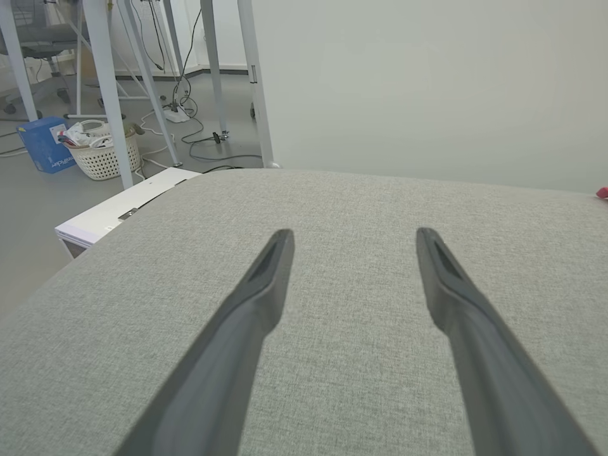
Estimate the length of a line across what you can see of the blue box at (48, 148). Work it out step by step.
Physical span ≈ 21.4 cm
Opposite edges: (39, 119), (56, 172)
Apparent span = √((56 - 39)² + (172 - 119)²) = 56 px
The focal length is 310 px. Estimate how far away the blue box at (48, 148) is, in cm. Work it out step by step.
Distance from the camera = focal length · physical span / apparent span = 310 · 21.4 / 56 = 118.5 cm
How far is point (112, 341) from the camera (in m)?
0.217
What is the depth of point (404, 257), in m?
0.274
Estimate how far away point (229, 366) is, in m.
0.062
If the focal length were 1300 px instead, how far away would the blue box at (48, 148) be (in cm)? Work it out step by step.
Distance from the camera = focal length · physical span / apparent span = 1300 · 21.4 / 56 = 496.8 cm
